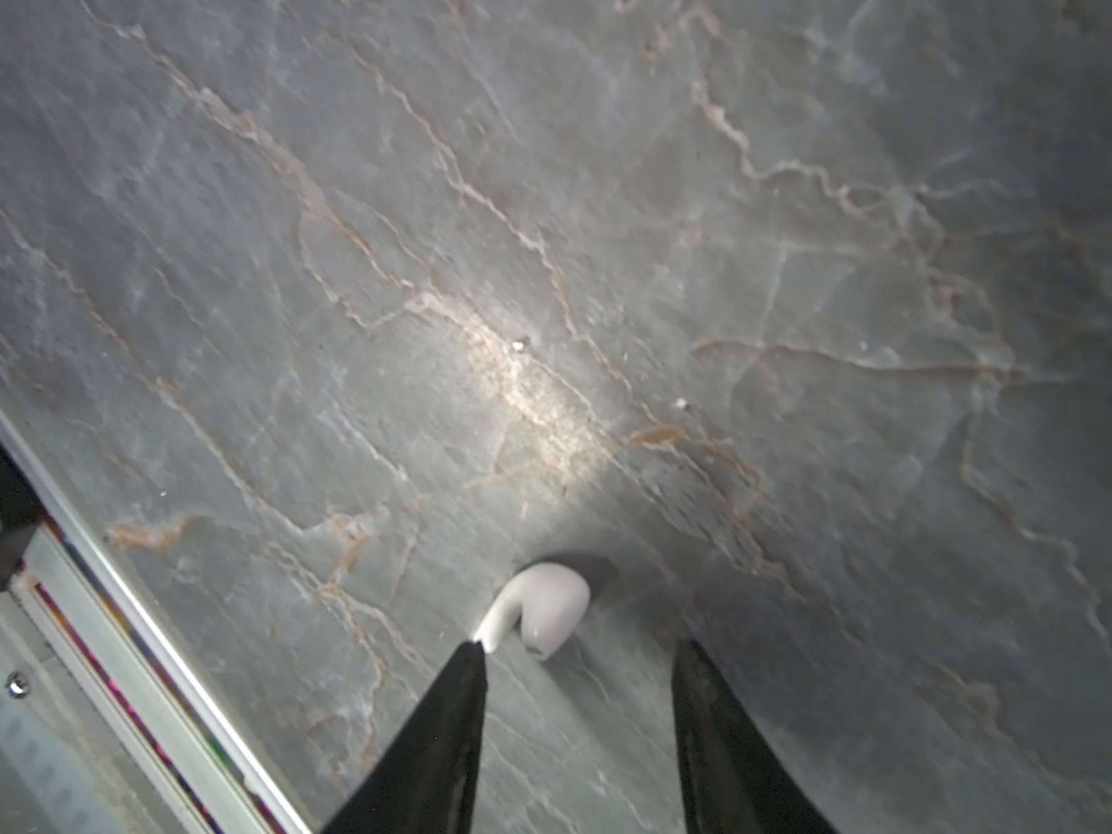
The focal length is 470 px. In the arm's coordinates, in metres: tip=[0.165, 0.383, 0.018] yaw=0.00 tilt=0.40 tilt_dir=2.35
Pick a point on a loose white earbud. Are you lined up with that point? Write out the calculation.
Loose white earbud: at (542, 607)
Going straight down, the gripper lands at: (586, 646)
Error right in the image ≈ -0.008 m
Error up in the image ≈ 0.011 m
Image right, in the arm's axes = (cos(yaw), sin(yaw)) = (cos(0.00), sin(0.00)) = (1.000, 0.000)
Image up, in the arm's axes = (-sin(yaw), cos(yaw)) = (0.000, 1.000)
Move = error right * image right + error up * image up = -0.008 * (1.000, 0.000) + 0.011 * (0.000, 1.000) = (-0.008, 0.011) m
Target = tip + move = (0.165, 0.383) + (-0.008, 0.011) = (0.157, 0.394) m
Length of the move = sqrt((-0.008)^2 + 0.011^2) = 0.014 m
Lined up (within 0.02 m)? 0.014 < 0.02, so yes
